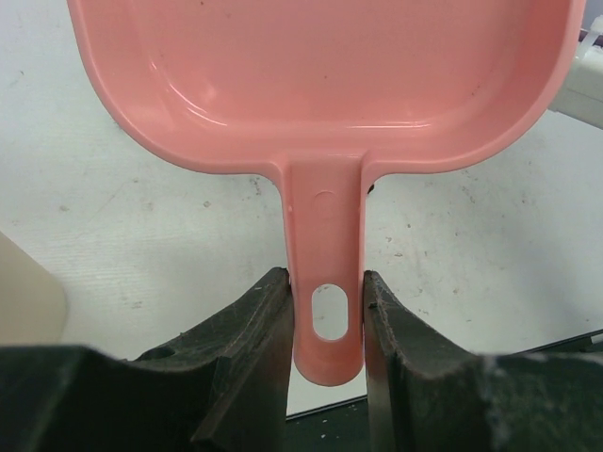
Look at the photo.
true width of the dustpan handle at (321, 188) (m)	0.023
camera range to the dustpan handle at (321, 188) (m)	0.124
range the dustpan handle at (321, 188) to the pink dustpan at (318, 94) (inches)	1.6
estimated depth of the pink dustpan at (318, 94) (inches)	5.6
